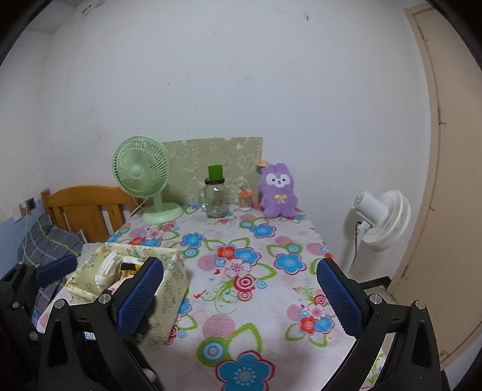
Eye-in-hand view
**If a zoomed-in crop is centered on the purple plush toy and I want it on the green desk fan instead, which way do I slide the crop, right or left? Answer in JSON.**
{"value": "left"}

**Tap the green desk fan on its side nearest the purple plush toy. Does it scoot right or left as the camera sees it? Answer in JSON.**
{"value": "left"}

